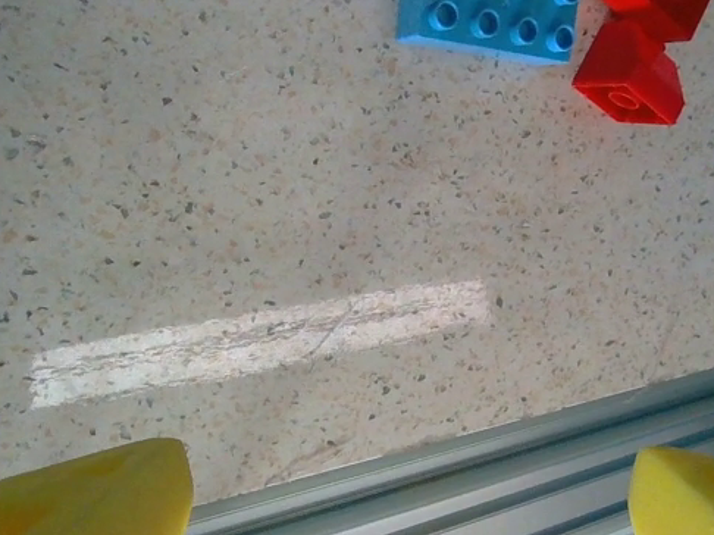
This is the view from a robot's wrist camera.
What's the distance to the loose legos at (491, 0) from the camera position? Give it in centimeters. Just the number.
Answer:
19.1
Looking at this photo, what's the depth of pixel (573, 103)? Give it in centimeters. Just the number.
Answer:
23.5
What depth would a depth sensor at the camera report for pixel (711, 471)? Give it in centimeters. Just the number.
Answer:
7.5
